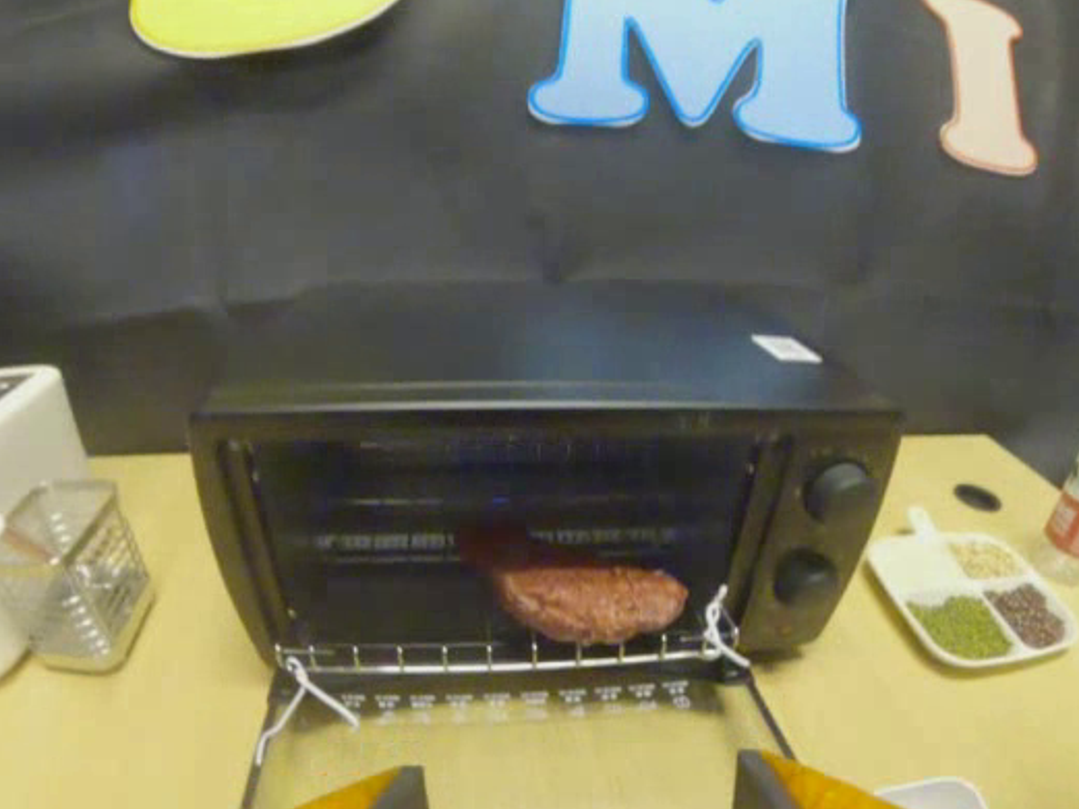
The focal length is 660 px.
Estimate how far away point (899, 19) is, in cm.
48.6
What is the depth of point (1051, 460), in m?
0.83
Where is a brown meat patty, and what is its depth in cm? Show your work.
Position in the image: (582, 598)
Edges: (468, 563), (668, 624)
Size in the image = √((668 - 468)² + (624 - 563)²) = 209 px
Real size ≈ 11.5 cm
Depth = focal length × real size / size in the image = 660 × 11.5 / 209 = 36.3 cm
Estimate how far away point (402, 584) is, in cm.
41.7
